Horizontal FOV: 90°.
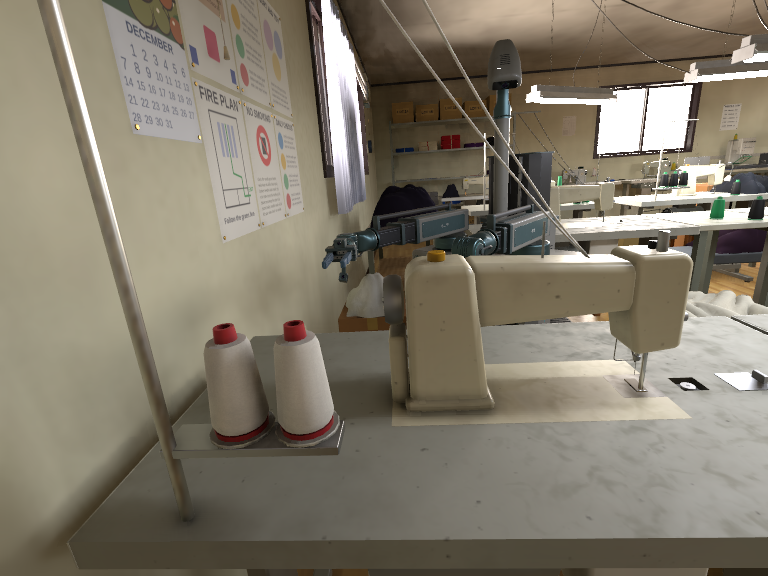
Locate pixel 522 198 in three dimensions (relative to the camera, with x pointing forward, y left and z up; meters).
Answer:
(1.441, -0.521, 0.337)

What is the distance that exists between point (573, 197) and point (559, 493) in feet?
6.75

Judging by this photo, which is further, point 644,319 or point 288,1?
point 288,1

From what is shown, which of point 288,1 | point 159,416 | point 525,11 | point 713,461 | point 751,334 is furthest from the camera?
point 525,11

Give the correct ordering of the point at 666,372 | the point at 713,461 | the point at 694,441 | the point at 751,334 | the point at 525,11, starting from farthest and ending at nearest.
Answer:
the point at 525,11 → the point at 751,334 → the point at 666,372 → the point at 694,441 → the point at 713,461

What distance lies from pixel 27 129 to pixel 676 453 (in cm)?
91.3

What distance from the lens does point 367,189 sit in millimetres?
4900

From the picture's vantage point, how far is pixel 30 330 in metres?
0.47

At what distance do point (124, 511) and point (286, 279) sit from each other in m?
1.06

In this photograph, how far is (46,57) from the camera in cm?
51.0

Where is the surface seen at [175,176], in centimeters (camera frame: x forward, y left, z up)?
(78.6, 42.8, 22.9)

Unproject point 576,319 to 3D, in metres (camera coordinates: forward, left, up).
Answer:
(2.795, -1.405, -0.230)

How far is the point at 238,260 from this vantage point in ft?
3.47

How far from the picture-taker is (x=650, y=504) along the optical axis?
16.39 inches

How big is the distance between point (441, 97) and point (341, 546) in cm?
677.9

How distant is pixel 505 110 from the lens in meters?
1.33

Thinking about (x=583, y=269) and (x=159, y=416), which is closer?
(x=159, y=416)

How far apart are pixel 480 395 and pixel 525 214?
0.81 m

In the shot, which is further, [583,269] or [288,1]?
[288,1]

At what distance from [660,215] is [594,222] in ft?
1.55

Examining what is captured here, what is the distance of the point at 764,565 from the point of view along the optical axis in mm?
383

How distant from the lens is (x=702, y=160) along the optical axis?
10.768 ft

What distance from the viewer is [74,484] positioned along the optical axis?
52.0 cm
